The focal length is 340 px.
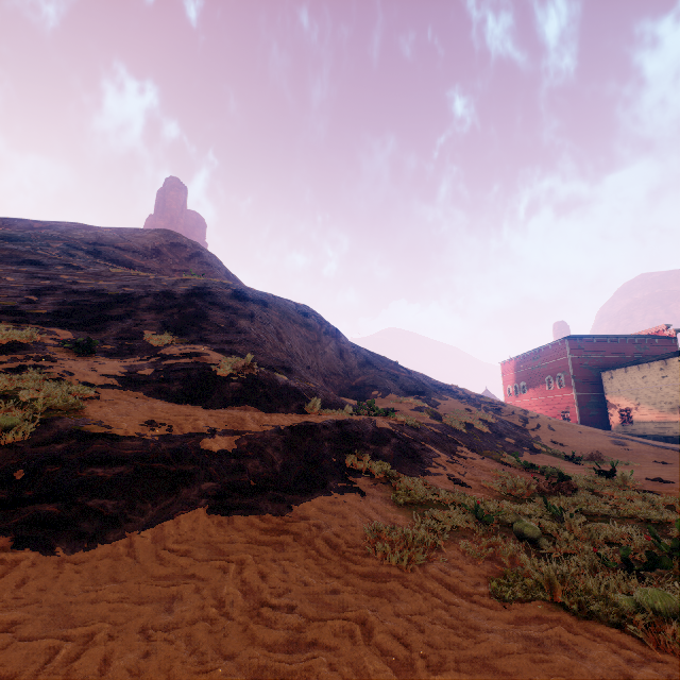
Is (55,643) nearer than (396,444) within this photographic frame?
Yes

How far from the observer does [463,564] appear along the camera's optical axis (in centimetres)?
392

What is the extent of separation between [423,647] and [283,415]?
18.7 ft

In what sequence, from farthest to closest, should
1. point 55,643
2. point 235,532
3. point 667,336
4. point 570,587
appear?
point 667,336
point 235,532
point 570,587
point 55,643

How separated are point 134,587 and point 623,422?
4228cm

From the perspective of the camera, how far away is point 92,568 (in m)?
3.15

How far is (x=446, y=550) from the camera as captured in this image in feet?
14.1

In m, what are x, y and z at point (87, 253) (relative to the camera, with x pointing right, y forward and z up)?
(-17.04, 22.95, 5.85)

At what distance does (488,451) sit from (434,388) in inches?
501

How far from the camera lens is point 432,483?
719 centimetres

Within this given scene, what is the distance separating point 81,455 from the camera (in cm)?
434

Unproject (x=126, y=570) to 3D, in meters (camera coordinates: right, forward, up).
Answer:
(-2.00, 3.19, -2.16)

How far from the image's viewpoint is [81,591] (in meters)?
2.82

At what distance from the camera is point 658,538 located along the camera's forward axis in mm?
4336

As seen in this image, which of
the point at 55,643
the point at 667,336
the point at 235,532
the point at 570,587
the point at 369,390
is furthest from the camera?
the point at 667,336

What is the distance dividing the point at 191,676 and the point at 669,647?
342cm

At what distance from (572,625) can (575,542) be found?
221 cm

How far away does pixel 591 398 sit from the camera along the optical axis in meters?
35.8

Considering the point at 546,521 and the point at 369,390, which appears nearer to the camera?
the point at 546,521

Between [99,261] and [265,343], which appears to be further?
[99,261]

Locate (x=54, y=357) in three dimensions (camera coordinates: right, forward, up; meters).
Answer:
(-6.84, 8.15, -0.42)

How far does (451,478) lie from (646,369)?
3277 cm

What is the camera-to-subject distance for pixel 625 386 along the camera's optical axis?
32.0 metres
